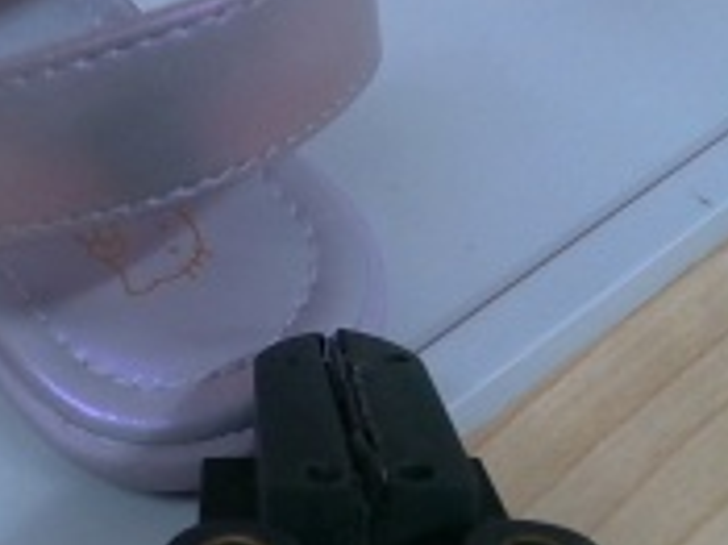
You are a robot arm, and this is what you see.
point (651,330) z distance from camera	142 mm.
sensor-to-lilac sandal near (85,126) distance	80 mm.
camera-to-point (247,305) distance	112 mm.
